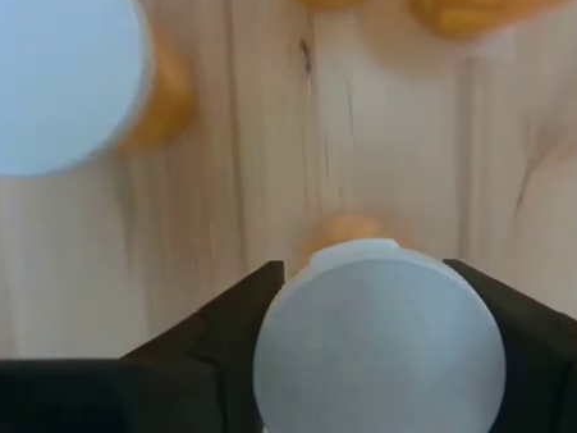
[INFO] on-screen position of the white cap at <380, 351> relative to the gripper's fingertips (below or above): below
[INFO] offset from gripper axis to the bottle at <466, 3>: right: 1.3 in and up: 2.7 in
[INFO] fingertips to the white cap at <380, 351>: 1.4 in
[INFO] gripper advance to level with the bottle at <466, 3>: 1.7 in
